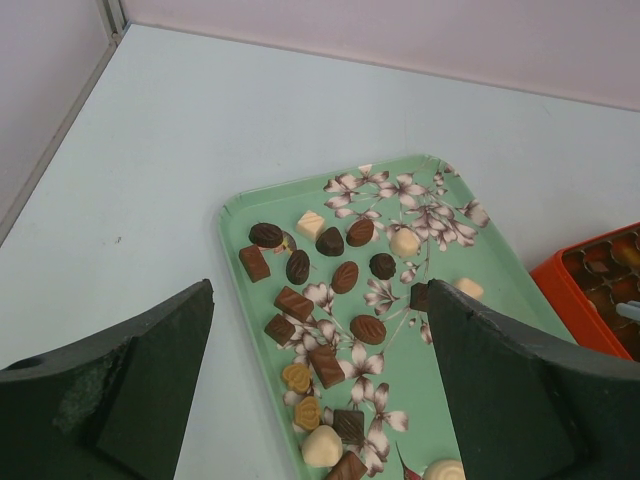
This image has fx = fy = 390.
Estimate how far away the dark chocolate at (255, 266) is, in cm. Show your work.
Real size ≈ 3.6 cm
Edges: (245, 247), (262, 278)
Size in pixels = √((262 - 245)² + (278 - 247)²) = 35 px
Depth = focal length × real size / size in pixels = 390 × 3.6 / 35 = 40.1 cm
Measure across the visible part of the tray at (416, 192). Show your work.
Real size ≈ 31.8 cm
Edges: (358, 168), (448, 457)
Size in pixels = √((448 - 358)² + (457 - 168)²) = 303 px
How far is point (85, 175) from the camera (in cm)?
43.1
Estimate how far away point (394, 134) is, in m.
0.546
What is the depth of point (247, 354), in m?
0.356
